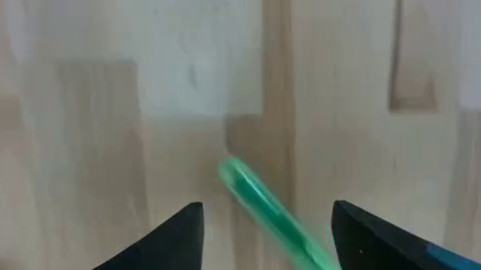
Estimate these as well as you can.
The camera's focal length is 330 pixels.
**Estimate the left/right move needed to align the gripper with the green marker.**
right 1.8 cm

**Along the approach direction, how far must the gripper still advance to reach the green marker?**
0.6 cm

